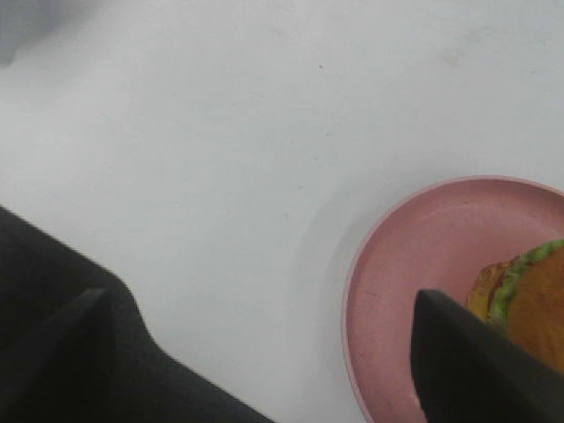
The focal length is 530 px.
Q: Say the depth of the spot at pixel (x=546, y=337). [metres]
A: 0.26
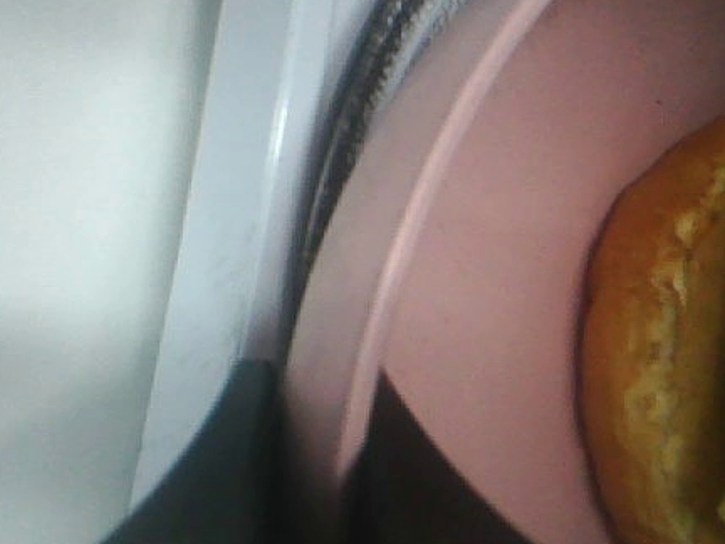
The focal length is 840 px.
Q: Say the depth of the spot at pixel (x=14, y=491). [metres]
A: 0.16
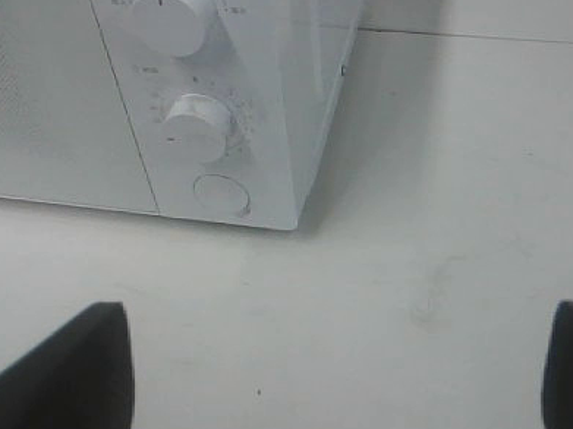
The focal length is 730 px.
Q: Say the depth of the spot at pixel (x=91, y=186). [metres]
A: 0.48
